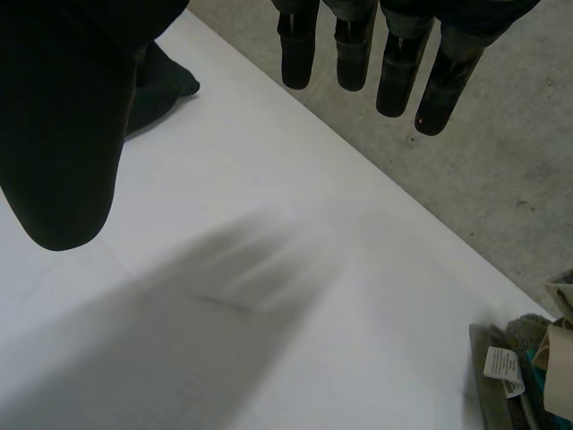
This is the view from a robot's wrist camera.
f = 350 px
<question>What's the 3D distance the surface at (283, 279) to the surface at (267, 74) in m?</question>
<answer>0.566 meters</answer>
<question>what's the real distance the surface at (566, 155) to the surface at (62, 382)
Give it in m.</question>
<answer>0.659 meters</answer>
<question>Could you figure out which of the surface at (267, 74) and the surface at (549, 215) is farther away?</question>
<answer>the surface at (267, 74)</answer>
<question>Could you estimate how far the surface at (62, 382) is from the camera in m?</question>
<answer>0.144 meters</answer>
